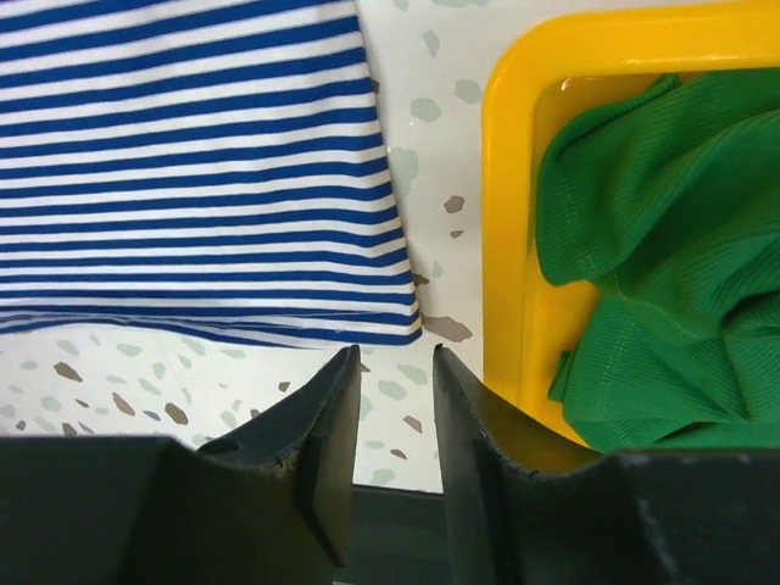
Q1. Splitting the photo down the middle, which half would be safe to throw away if the part of the green cloth located at <659, 191> is needed, right or left?
Options: left | right
A1. left

Q2. Would nudging the camera leftward bring the green cloth located at <659, 191> closer to the middle of the view?
Options: yes | no
A2. no

Q3. If the striped cloth located at <196, 188> had to be moved to sit on the centre marker, should it go right or left?
Options: left | right
A3. right

